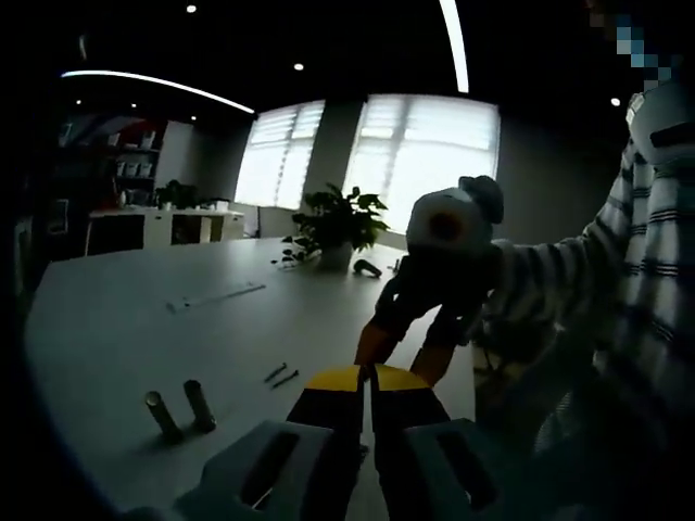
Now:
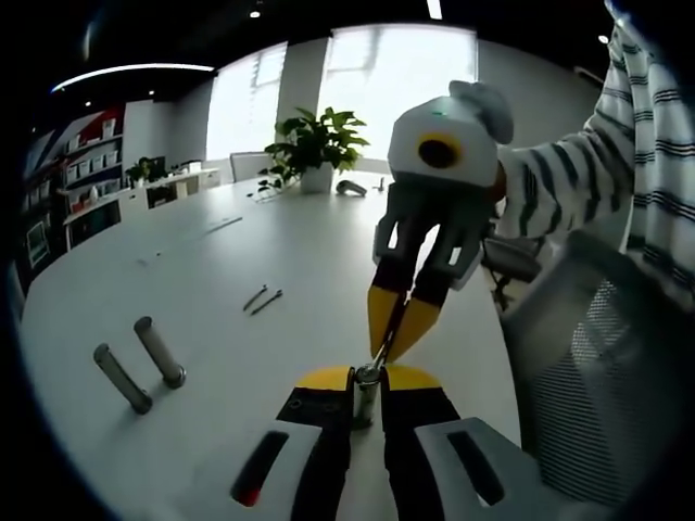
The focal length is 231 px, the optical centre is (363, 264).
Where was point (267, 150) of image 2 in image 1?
[295, 218]
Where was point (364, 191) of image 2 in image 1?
[379, 273]
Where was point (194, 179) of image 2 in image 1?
[220, 219]
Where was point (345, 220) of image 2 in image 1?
[359, 301]
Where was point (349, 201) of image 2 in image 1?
[364, 281]
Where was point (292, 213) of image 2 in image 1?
[311, 287]
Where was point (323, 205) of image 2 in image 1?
[340, 283]
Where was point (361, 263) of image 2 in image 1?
hidden
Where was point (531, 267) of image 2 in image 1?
[533, 348]
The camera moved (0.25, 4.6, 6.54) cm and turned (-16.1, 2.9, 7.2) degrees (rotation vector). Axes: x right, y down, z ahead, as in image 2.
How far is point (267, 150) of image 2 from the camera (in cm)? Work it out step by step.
Match in image 1: (295, 218)
Lens distortion: too large to triangulate
Estimated depth ≈ 76.2 cm
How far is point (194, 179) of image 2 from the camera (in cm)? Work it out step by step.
Match in image 1: (220, 219)
Lens distortion: too large to triangulate
Estimated depth ≈ 232.3 cm
